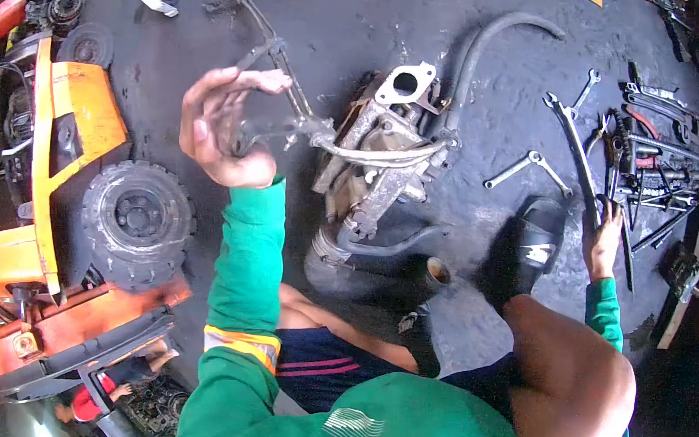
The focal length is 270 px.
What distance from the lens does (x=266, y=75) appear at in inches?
7.60

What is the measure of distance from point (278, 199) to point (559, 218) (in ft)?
1.79

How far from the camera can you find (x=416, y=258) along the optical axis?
599mm

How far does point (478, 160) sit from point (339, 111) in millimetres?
319

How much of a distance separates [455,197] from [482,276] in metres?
0.21

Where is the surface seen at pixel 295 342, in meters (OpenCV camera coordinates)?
(-0.095, 0.219, 0.436)

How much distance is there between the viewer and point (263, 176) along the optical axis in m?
0.23

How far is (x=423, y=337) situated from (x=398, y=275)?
0.688ft

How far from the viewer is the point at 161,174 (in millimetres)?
867

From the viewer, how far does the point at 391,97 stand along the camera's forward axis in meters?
0.40

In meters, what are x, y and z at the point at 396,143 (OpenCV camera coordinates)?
(0.070, -0.110, 0.383)

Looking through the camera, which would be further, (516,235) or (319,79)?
(319,79)

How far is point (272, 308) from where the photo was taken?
0.33m

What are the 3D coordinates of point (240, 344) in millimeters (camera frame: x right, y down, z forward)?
(-129, 149, 277)

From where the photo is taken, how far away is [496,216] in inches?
21.14

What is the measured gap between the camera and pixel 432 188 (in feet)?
1.85

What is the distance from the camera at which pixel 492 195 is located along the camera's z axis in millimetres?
527

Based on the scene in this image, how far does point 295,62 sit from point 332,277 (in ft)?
1.73

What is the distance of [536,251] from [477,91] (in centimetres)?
34.6
